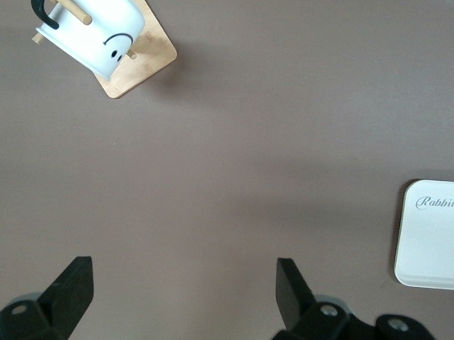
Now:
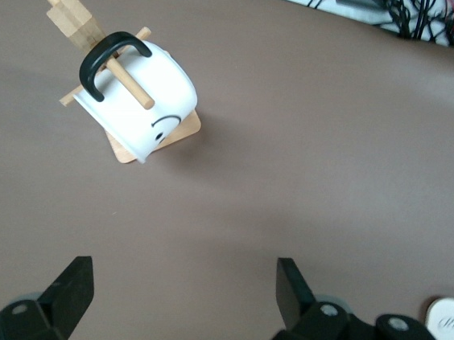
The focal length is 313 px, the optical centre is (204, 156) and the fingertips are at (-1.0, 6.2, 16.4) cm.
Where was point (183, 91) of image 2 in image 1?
[125, 9]
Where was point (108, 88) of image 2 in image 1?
[61, 17]
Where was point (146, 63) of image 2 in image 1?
out of view
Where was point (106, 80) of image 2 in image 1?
[59, 10]
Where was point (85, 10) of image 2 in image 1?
out of view
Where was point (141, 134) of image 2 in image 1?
[96, 53]
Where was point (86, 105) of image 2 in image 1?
[49, 36]
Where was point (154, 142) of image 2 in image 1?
[112, 59]
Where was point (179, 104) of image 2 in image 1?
[125, 22]
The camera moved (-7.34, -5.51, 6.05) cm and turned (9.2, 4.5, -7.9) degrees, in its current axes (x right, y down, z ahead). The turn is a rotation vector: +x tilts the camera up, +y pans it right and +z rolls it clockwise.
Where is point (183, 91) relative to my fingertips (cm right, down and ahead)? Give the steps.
Same point in image 1: (125, 9)
Lens distortion: small
Corrected for the turn = (125, 9) rotated by (-9.2, -4.5, 7.9) degrees = (121, 54)
Disparity in x = 121 - 183 = -62 px
Pixels from centre = 121 - 204 = -83 px
Depth = (focal length * move right - pixels from centre * move ahead) / disparity = (313 * (-7.34) - (-83) * 6.05) / (-62) = (-2297.42 - (-502.15)) / (-62) = -1795.27 / (-62) = 29.0 cm
Right of the camera = (x - centre x) * depth / focal length = (183 - 204) * 29.0 / 313 = -1.9 cm
Down from the camera = (y - centre y) * depth / focal length = (91 - 156) * 29.0 / 313 = -6.0 cm
Offset = (right, down, depth) - fingertips = (-1.9, -6.0, 29.0) - (-1.0, 6.2, 16.4) = (-0.9, -12.2, 12.6) cm
If I closed now, would that point be between the fingertips? no
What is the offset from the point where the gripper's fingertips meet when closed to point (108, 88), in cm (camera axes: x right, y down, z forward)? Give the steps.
Same point in image 1: (61, 17)
Lens distortion: small
Corrected for the turn = (61, 17) rotated by (-9.2, -4.5, 7.9) degrees = (57, 51)
Disparity in x = 57 - 108 = -51 px
Pixels from centre = 57 - 204 = -147 px
Depth = (focal length * move right - pixels from centre * move ahead) / disparity = (313 * (-7.34) - (-147) * 6.05) / (-51) = (-2297.42 - (-889.35)) / (-51) = -1408.07 / (-51) = 27.6 cm
Right of the camera = (x - centre x) * depth / focal length = (108 - 204) * 27.6 / 313 = -8.5 cm
Down from the camera = (y - centre y) * depth / focal length = (88 - 156) * 27.6 / 313 = -6.0 cm
Offset = (right, down, depth) - fingertips = (-8.5, -6.0, 27.6) - (-1.0, 6.2, 16.4) = (-7.5, -12.2, 11.2) cm
If I closed now, would that point be between the fingertips? no
